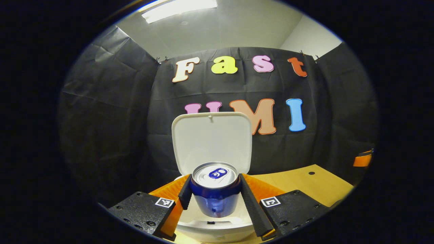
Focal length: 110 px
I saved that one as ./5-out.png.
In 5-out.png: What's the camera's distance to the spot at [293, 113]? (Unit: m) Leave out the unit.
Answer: 0.676
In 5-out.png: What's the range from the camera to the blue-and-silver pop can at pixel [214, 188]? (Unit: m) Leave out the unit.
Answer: 0.094
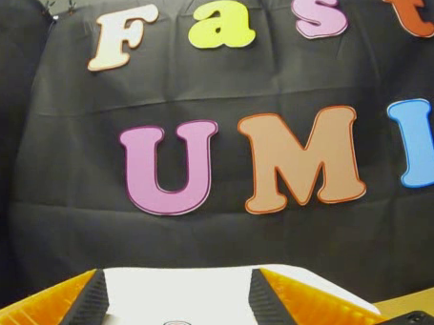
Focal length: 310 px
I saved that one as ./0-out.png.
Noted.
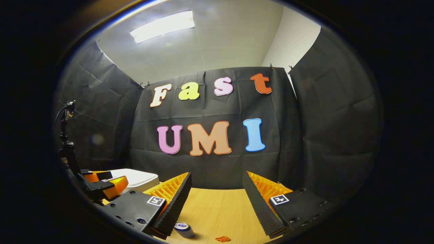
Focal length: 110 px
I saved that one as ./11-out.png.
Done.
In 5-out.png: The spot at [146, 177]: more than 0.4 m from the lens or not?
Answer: Yes
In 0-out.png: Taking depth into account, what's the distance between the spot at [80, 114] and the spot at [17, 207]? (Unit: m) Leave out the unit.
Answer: 0.429
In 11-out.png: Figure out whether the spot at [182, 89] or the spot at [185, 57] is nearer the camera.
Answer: spot at [182, 89]
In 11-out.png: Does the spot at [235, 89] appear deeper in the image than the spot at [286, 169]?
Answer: Yes
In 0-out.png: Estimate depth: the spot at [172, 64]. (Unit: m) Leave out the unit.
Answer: 0.909
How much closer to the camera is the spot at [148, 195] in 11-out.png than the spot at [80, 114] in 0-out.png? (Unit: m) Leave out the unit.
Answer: 0.840
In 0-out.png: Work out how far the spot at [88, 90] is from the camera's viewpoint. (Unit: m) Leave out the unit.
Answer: 0.928
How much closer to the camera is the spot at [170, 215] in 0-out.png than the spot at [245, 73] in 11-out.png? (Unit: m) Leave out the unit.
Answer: 0.246
